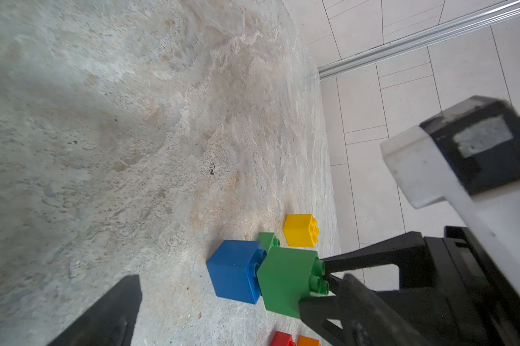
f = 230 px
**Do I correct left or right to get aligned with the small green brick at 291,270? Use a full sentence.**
Relative to my fingers, the small green brick at 291,270 is on my right.

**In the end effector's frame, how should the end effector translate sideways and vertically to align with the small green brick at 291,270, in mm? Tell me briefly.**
Move 39 mm right and 56 mm down.

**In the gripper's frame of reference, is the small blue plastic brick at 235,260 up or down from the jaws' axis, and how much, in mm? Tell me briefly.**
The gripper should go 58 mm down.

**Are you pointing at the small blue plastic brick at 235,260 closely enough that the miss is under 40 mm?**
no

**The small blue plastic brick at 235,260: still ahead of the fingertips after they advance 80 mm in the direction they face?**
no

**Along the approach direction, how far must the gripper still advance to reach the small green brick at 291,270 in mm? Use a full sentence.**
The small green brick at 291,270 lies ahead of the gripper tips, along the gripper axis, by 48 mm.

